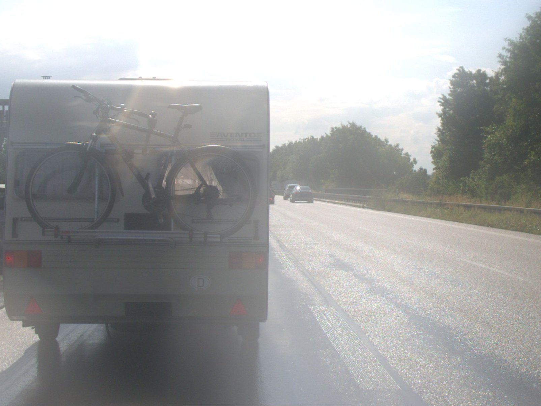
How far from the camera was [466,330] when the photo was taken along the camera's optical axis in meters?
12.2

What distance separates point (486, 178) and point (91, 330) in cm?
5640

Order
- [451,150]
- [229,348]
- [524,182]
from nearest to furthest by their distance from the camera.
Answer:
[229,348] < [524,182] < [451,150]

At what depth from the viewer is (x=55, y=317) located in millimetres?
9218

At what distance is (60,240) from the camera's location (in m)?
8.67

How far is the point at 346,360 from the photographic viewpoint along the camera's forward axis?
10.0 meters

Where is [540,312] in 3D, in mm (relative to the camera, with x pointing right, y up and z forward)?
(3249, -1313, 14009)

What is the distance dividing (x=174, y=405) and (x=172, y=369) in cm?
136

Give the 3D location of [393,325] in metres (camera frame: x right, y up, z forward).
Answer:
(1.33, -1.31, 12.51)

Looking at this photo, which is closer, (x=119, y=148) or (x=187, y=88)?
(x=119, y=148)

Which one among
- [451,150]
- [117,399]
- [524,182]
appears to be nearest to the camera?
[117,399]

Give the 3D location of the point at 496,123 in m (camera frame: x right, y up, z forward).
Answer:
(13.64, 4.77, 70.16)

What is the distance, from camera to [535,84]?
48.7 meters

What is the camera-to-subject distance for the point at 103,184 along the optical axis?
9.07 m

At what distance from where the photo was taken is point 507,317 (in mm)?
13680

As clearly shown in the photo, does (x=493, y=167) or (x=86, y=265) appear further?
(x=493, y=167)

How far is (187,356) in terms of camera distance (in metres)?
9.93

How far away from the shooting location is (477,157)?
70189 mm

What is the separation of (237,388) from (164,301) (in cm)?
93

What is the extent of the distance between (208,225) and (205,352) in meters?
1.01

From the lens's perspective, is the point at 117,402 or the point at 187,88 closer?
the point at 117,402

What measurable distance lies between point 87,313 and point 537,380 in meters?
3.59

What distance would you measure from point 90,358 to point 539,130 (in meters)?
49.9
